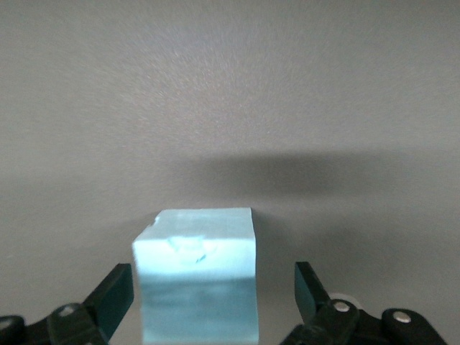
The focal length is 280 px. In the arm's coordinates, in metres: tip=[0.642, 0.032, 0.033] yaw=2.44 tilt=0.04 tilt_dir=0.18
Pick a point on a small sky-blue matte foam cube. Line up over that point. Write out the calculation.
Small sky-blue matte foam cube: at (198, 276)
Where the gripper would land: (214, 280)
Offset right in the image: about -0.005 m
Offset up in the image: about 0.018 m
Image right, in the arm's axes = (cos(yaw), sin(yaw)) = (cos(2.44), sin(2.44)) = (-0.764, 0.645)
Image up, in the arm's axes = (-sin(yaw), cos(yaw)) = (-0.645, -0.764)
Move = offset right * image right + offset up * image up = -0.005 * (-0.764, 0.645) + 0.018 * (-0.645, -0.764) = (-0.008, -0.017) m
New position = tip + move = (0.642, 0.032) + (-0.008, -0.017) = (0.634, 0.015) m
Length of the move = sqrt((-0.008)^2 + (-0.017)^2) = 0.019 m
Lined up to begin with (within 0.02 m)? 0.019 < 0.02, so yes
